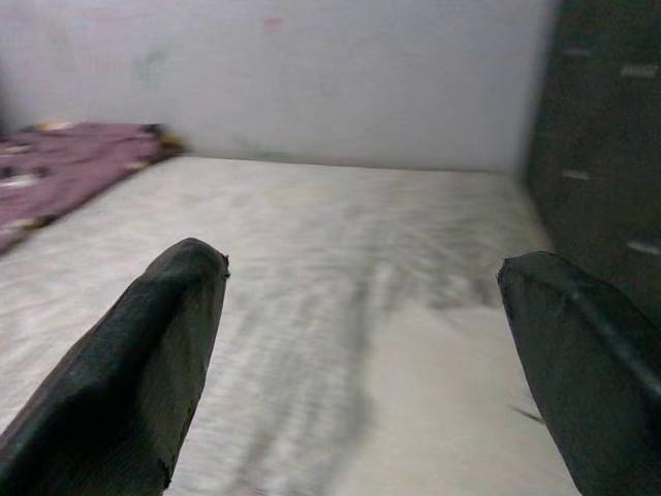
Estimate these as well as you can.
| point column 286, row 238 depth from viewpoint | 86 cm |
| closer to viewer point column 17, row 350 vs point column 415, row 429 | point column 415, row 429 |
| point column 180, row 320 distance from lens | 7 cm |
